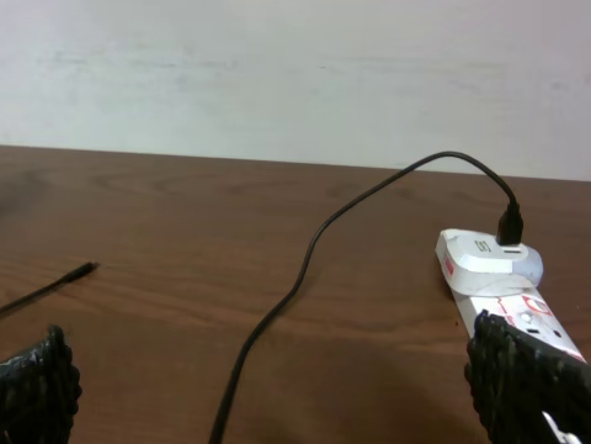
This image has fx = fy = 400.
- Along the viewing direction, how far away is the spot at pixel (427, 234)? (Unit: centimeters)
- Close to 44.9 centimeters.
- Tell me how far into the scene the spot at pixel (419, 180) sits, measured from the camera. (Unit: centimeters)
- Somewhere near 56.6 centimeters.
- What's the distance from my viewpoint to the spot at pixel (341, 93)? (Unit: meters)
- The depth is 0.565 meters.
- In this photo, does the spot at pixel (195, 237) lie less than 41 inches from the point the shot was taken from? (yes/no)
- yes
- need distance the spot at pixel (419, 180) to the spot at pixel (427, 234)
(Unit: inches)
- roughly 5.5 inches
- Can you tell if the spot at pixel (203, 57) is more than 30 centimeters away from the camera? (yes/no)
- yes
